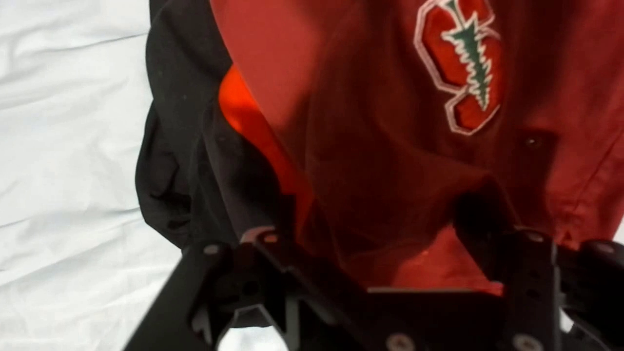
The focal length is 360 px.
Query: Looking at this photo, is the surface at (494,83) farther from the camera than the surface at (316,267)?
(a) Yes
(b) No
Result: (a) Yes
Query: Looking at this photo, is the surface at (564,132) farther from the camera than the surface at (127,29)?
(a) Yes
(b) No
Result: (b) No
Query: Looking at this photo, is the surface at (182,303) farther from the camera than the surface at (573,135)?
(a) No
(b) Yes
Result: (a) No
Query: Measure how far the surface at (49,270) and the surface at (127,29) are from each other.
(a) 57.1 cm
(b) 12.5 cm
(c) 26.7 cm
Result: (c) 26.7 cm
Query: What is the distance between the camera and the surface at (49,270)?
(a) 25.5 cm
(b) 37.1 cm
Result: (b) 37.1 cm
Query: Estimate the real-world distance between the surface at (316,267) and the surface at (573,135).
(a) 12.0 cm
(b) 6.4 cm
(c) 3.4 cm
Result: (a) 12.0 cm
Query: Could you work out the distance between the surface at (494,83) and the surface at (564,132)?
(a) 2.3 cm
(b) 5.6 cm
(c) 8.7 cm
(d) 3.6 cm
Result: (d) 3.6 cm
